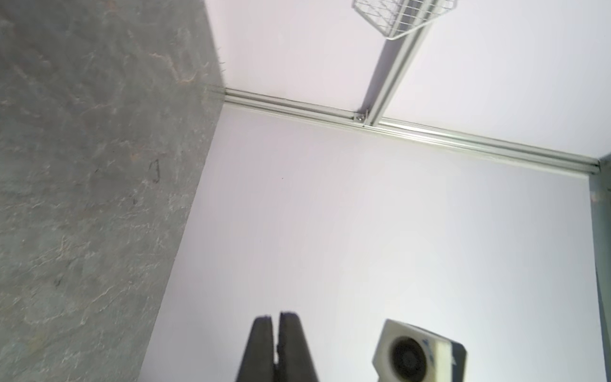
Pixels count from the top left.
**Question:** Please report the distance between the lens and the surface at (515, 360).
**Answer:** 764mm or so.

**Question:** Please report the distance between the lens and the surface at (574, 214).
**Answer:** 864mm or so.

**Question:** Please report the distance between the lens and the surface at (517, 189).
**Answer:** 866mm or so.

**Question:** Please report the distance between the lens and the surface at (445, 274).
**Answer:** 795mm or so.

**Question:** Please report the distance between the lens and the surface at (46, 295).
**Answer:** 305mm or so.

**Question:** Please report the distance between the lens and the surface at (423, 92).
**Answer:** 722mm or so.

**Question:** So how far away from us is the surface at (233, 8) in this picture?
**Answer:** It's 587mm away.

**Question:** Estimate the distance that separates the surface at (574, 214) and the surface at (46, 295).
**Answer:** 1061mm

